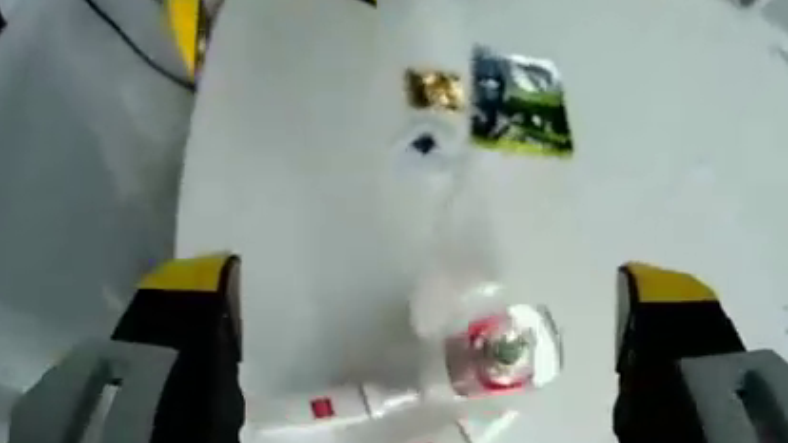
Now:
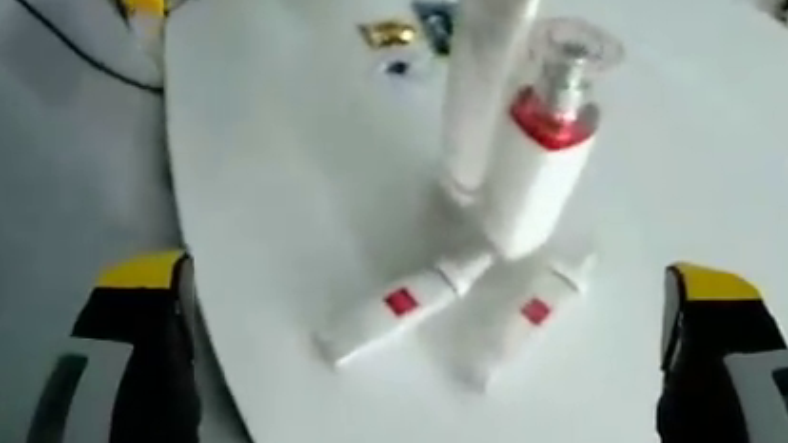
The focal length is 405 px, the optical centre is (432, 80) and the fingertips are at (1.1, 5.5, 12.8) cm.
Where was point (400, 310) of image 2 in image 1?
[320, 415]
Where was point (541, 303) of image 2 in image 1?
out of view
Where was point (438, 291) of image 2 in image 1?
[356, 410]
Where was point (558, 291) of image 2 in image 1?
out of view
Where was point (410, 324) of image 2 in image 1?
[328, 425]
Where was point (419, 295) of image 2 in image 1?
[339, 408]
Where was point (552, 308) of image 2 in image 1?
out of view
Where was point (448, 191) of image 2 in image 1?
[411, 313]
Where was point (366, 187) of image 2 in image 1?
[343, 278]
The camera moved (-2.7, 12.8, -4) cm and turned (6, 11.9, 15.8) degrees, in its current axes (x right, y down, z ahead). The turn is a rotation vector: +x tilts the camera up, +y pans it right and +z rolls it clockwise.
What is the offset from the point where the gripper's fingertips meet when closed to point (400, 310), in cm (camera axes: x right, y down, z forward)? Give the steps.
Match in image 1: (320, 415)
Lens distortion: too large to triangulate
Depth by eye ~ 19.2 cm
Right of the camera ~ -1.7 cm
Down from the camera ~ 12.4 cm
Offset = (right, down, depth) - fingertips = (-1.7, 12.4, 19.2) - (1.1, 5.5, 12.8) = (-2.8, 6.9, 6.4) cm
Between the fingers? no
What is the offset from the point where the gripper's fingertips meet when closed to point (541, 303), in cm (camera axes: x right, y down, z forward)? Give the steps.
Match in image 1: out of view, so can't triangulate
Depth by eye ~ 19.9 cm
Right of the camera ~ 6.2 cm
Down from the camera ~ 12.7 cm
Offset = (right, down, depth) - fingertips = (6.2, 12.7, 19.9) - (1.1, 5.5, 12.8) = (5.1, 7.2, 7.1) cm
Between the fingers? no
